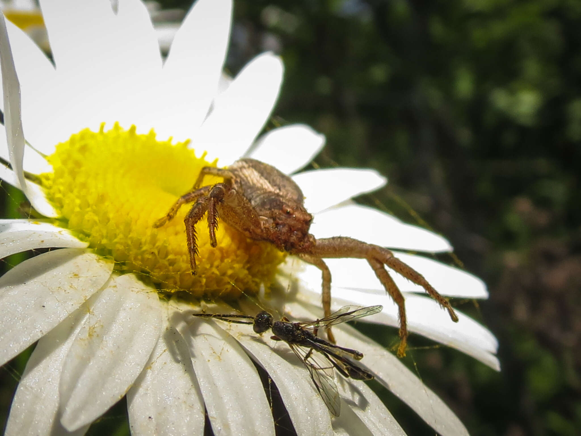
The sunlit white petal near column 109, row 350 to the yellow flower center near column 142, row 195, how far (cm)?

about 1.0 centimeters

depth from camera for the sunlit white petal near column 109, row 350
[cm]

about 3.5 centimeters

Estimate how far from the lens the yellow flower center near column 142, row 195 is. [cm]

about 4.2 centimeters

Depth estimate for the spot at column 94, row 15, please. [cm]

about 4.9 centimeters

How far is the black wasp near column 313, row 344 from where the picture was taken (cm)?

about 3.9 centimeters

distance from the white petal near column 422, row 321 to the brown spider near column 286, row 228 (cm)?

about 0.9 centimeters

Can you tell how far the spot at column 99, row 123 is from the camera (cm)?

about 4.7 centimeters

Camera distance of the white petal near column 422, row 321 (cm)?

about 4.4 centimeters

